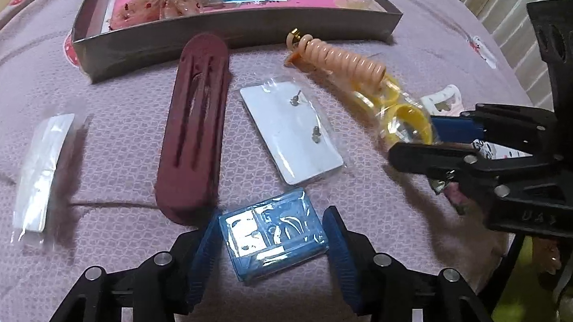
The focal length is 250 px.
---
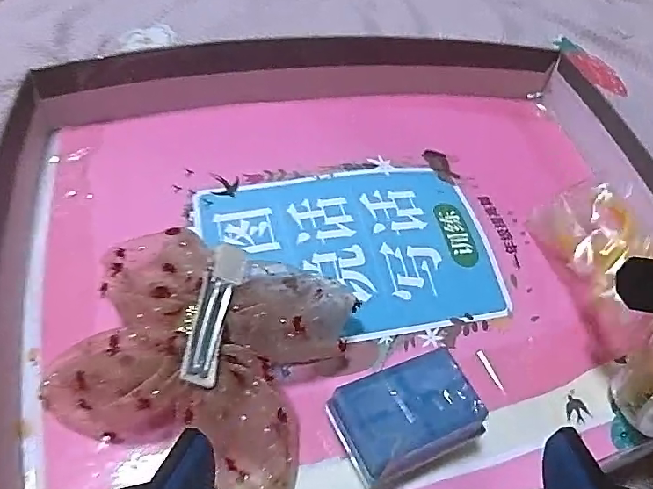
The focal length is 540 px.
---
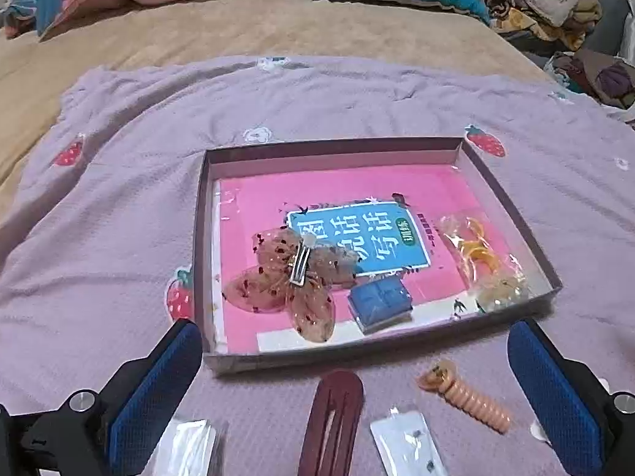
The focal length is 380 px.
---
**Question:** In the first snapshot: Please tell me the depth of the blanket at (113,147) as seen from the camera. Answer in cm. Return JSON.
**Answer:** {"answer_cm": 11.8}

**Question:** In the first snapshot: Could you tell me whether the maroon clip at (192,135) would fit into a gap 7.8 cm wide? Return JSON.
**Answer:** {"answer": true}

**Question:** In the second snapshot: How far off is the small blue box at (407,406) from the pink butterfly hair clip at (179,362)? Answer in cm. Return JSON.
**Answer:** {"answer_cm": 7.1}

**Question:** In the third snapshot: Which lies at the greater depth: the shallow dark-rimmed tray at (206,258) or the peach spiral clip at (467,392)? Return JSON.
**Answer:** {"answer": "shallow dark-rimmed tray"}

